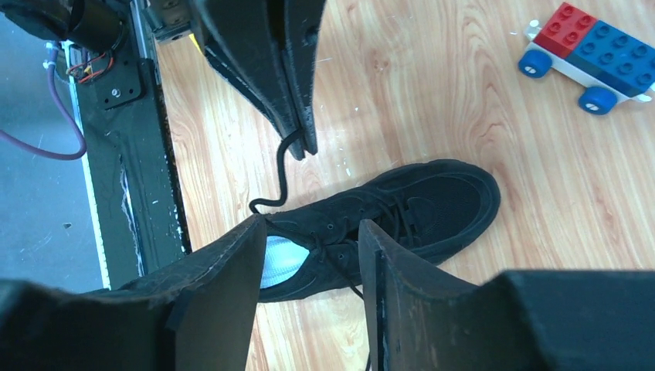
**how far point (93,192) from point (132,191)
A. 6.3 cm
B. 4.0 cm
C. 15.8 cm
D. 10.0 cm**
A

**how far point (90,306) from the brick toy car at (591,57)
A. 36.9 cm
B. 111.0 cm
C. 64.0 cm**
A

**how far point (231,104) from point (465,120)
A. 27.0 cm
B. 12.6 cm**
A

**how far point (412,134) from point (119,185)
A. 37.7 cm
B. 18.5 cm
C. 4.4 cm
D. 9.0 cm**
A

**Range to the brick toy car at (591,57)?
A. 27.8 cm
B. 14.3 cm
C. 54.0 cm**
A

